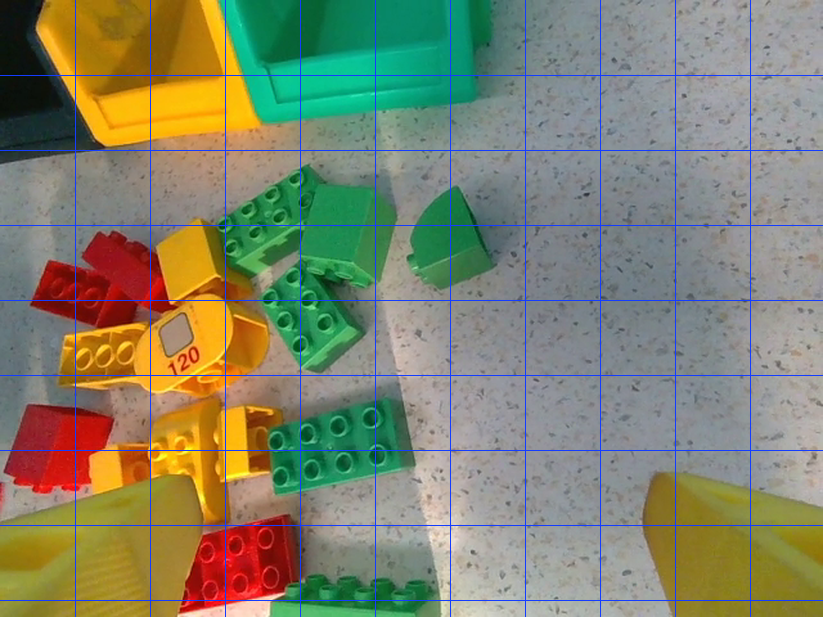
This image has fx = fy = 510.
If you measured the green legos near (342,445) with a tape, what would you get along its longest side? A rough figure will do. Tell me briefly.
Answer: Roughly 7 cm at its longest.
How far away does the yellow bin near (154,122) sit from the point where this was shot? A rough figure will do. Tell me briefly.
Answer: About 30 cm from the camera.
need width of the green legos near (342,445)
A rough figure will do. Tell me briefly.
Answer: Something like 3 cm.
